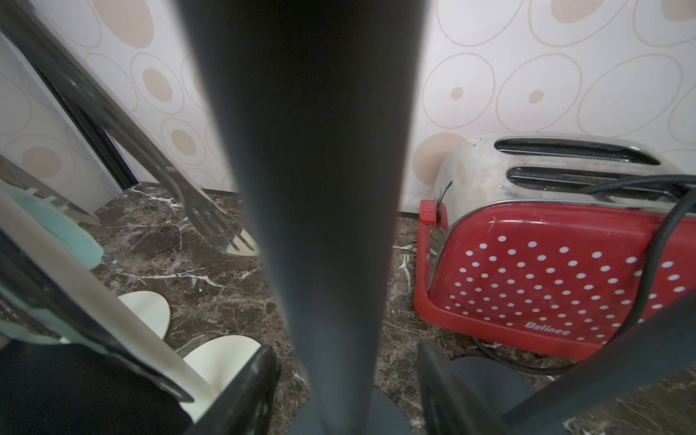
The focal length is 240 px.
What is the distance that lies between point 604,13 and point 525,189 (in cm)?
26.9

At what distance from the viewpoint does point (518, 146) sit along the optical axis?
10.79 inches

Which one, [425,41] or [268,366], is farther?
[425,41]

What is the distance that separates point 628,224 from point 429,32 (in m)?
0.31

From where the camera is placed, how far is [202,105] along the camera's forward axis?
0.49m

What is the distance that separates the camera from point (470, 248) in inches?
9.28

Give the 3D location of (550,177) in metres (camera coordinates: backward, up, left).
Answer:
(-0.229, 0.034, -0.192)

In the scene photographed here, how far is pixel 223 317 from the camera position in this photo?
1.143ft

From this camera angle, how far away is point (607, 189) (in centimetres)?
21.0

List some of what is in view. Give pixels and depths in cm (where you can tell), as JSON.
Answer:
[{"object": "dark grey rack", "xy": [320, 189]}, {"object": "red toaster", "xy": [546, 282], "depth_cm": 23.0}]

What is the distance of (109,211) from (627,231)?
81.9cm

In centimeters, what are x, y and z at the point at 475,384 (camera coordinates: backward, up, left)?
(-27.6, -17.8, -14.7)

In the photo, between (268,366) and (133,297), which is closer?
(268,366)

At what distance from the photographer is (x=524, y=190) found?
8.61 inches

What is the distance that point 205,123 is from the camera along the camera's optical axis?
51.0cm

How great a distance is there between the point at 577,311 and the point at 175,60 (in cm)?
67.6

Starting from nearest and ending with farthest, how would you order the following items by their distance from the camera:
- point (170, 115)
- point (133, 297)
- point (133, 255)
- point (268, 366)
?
point (268, 366) → point (133, 297) → point (133, 255) → point (170, 115)

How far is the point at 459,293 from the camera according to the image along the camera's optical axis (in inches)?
10.88
